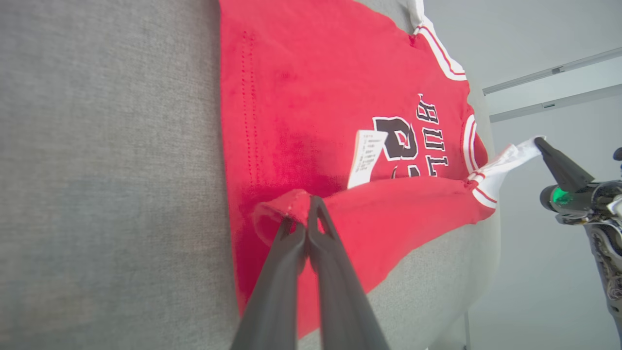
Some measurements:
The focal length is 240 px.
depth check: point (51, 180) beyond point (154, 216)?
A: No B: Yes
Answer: A: No
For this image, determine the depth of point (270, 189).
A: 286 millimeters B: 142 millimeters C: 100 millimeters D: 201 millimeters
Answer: B: 142 millimeters
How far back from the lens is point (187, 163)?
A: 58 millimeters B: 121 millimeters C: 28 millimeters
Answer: B: 121 millimeters
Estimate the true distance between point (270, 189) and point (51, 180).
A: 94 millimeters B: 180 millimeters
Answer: A: 94 millimeters
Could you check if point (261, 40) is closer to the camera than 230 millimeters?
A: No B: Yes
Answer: B: Yes
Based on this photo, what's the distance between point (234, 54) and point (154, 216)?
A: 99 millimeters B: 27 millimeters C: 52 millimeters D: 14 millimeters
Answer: A: 99 millimeters
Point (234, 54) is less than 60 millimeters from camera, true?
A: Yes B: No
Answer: B: No
